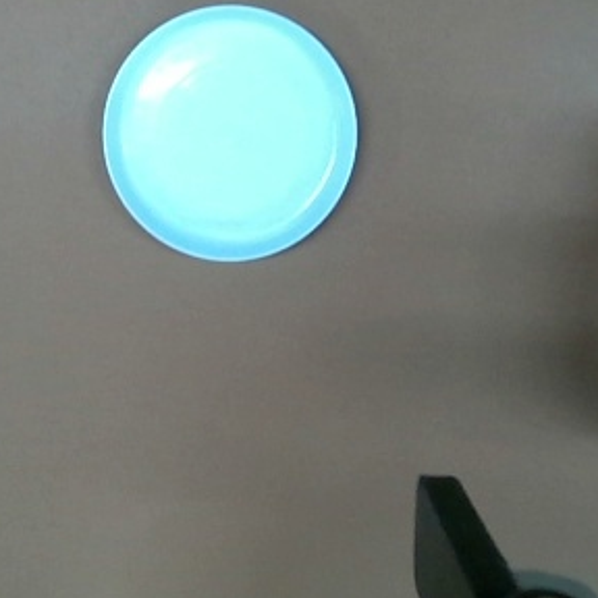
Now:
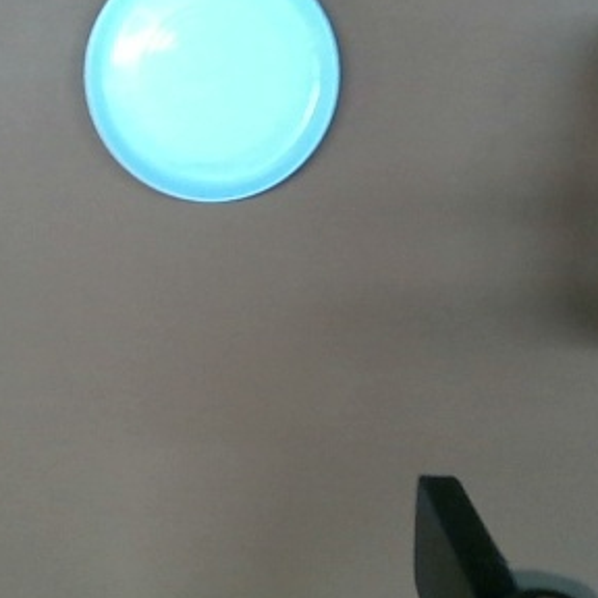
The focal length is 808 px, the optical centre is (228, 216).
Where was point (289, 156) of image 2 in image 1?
[301, 220]
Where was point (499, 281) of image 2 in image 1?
[505, 362]
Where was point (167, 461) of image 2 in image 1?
[154, 518]
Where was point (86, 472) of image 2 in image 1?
[71, 521]
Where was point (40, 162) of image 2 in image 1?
[51, 206]
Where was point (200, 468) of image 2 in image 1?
[187, 527]
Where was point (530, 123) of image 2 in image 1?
[547, 205]
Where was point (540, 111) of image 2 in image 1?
[559, 193]
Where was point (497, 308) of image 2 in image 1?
[501, 389]
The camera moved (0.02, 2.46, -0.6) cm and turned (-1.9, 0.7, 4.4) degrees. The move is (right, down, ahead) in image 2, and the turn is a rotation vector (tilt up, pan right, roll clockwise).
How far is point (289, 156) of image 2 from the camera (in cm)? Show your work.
Same point in image 1: (301, 220)
Lens distortion: small
Without the rotation = (301, 220) rotated by (1.9, -0.7, -4.4) degrees = (290, 188)
Disparity in y = 188 - 156 = 32 px
Pixels from centre = 188 - 216 = -28 px
Depth = (focal length · move down - pixels from centre · move ahead) / disparity = (808 · 2.46 - (-28) · (-0.6)) / 32 = (1987.68 - 16.8) / 32 = 1970.88 / 32 = 61.6 cm
